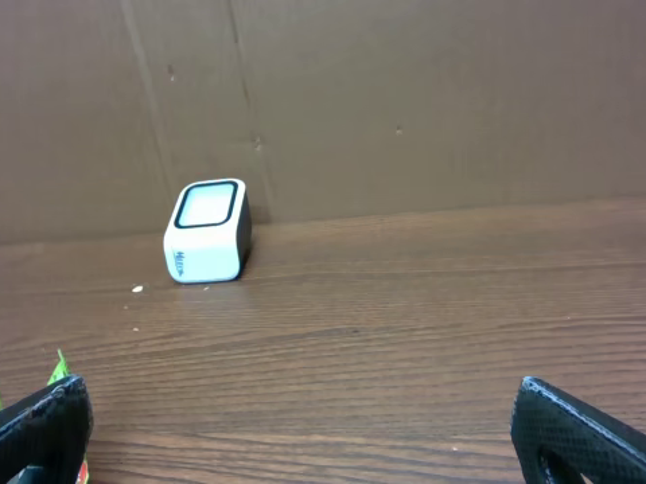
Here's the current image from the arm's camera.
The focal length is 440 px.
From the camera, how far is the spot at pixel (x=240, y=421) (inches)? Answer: 12.7
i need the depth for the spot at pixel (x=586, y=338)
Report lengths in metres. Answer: 0.360
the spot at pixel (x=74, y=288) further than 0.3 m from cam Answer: yep
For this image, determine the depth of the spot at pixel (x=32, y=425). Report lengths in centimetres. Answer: 7.3
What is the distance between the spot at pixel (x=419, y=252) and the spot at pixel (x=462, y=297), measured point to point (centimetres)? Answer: 10.1
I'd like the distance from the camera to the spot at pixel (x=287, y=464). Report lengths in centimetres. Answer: 28.7
